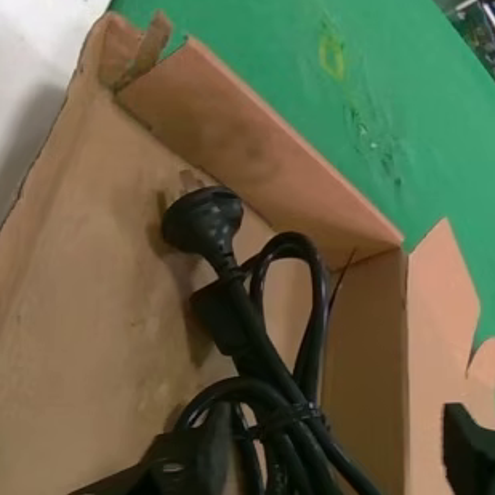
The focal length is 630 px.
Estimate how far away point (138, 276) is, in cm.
26.8
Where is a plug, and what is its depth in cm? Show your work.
Location: (201, 223)
Edge pixels: (160, 227), (235, 233)
Apparent size = √((235 − 160)² + (233 − 227)²) = 75 px
Real size ≈ 3.4 cm
Distance from the camera = focal length × real size / apparent size = 630 × 3.4 / 75 = 28.6 cm
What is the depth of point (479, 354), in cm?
49.7
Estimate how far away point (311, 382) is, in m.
0.26
